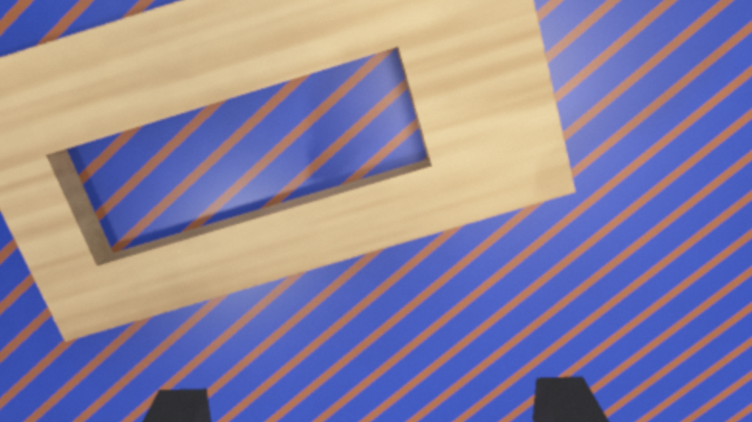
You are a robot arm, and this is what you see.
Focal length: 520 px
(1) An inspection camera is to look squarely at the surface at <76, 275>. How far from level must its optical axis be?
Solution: 90 deg.
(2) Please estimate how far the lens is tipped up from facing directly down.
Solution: 18 deg.
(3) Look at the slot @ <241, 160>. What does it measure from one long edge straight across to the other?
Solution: 1.5 inches.
